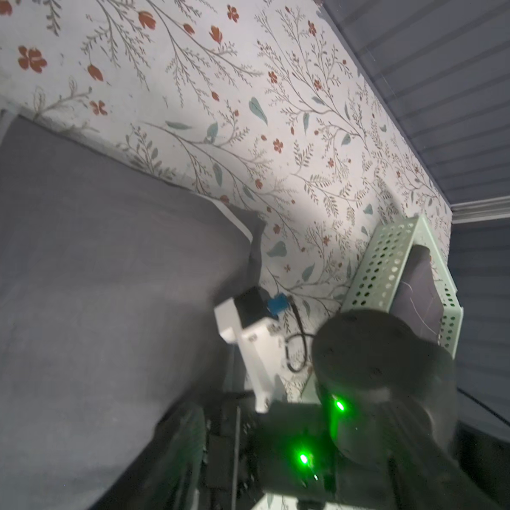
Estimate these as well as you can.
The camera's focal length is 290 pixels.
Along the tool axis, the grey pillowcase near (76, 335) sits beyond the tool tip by 10 centimetres.
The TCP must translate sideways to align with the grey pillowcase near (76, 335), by 16 centimetres left.
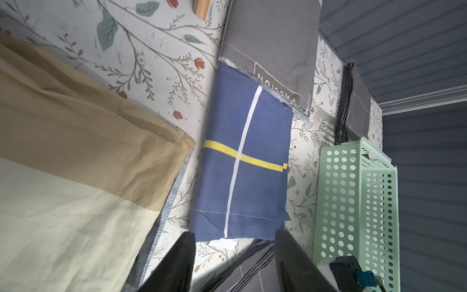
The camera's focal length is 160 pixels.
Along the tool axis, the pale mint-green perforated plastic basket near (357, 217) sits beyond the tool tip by 14 centimetres.
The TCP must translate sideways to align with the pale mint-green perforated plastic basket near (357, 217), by 22 centimetres right.
